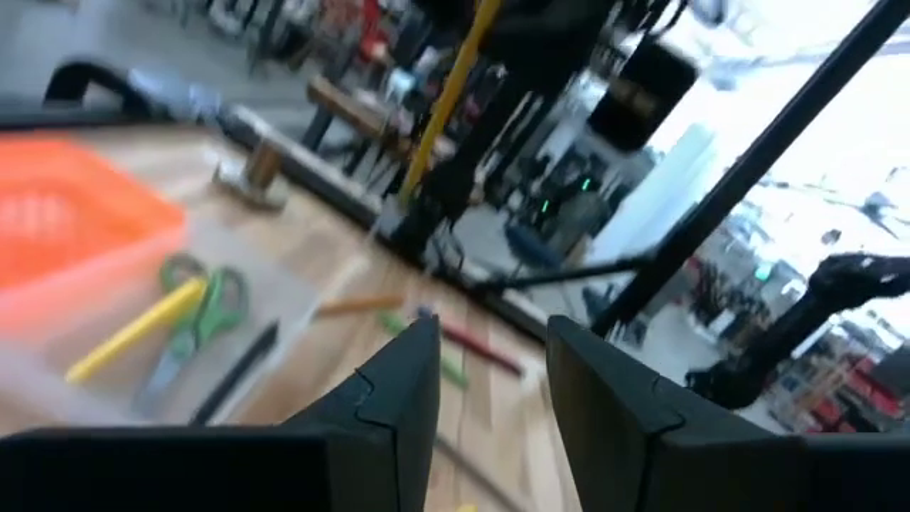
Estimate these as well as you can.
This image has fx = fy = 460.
- If the black pen located at x=238, y=373 were nudged toward the picture's centre line, which way would it travel, right or left?
- right
- Should a hand pushing the black pen located at x=238, y=373 toward the gripper rest on its left side, camera's view?
- yes
- After a horizontal flip of this frame, like a selfie preview, where would the yellow marker located at x=135, y=330 appear: right or left?
- right
